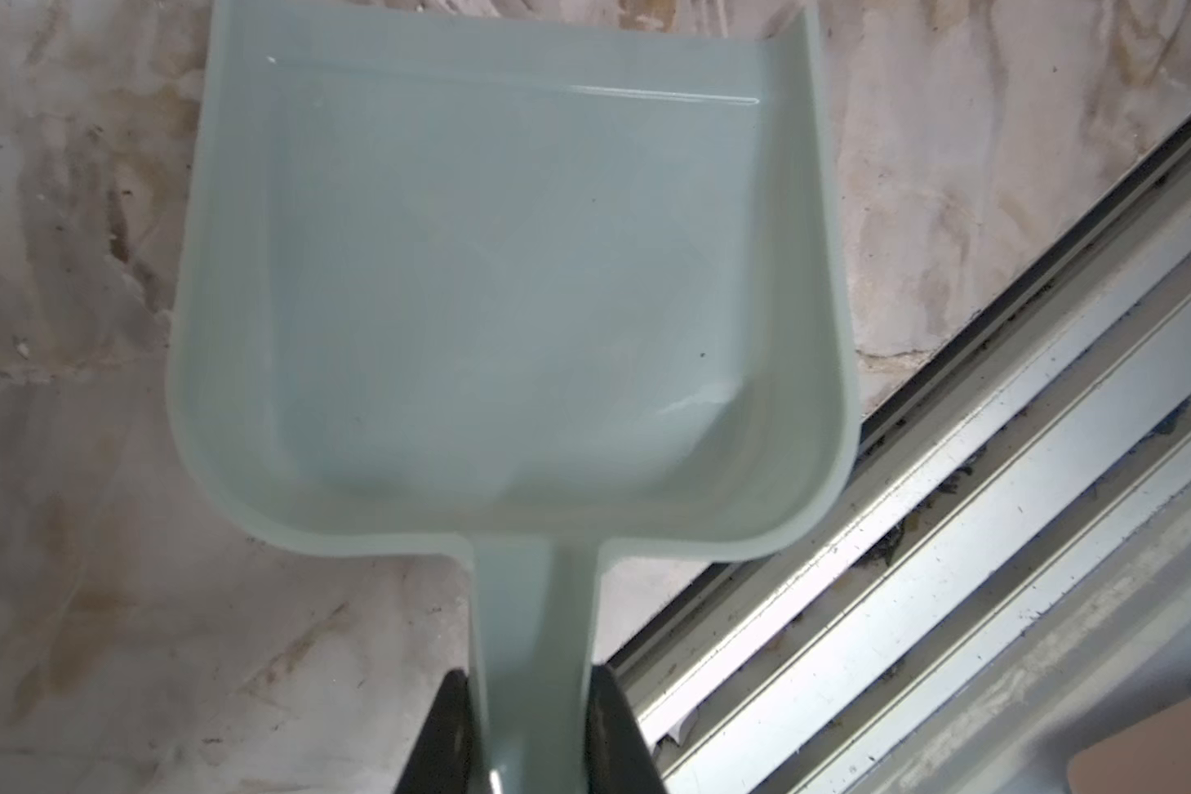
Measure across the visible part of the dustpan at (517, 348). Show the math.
True span ≈ 13.5 cm
Edge pixels: (475, 725), (554, 23)
Apparent span = sqrt((554 - 475)^2 + (725 - 23)^2) = 706 px
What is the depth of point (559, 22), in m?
0.130
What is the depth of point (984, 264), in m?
0.143
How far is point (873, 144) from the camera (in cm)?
13.8
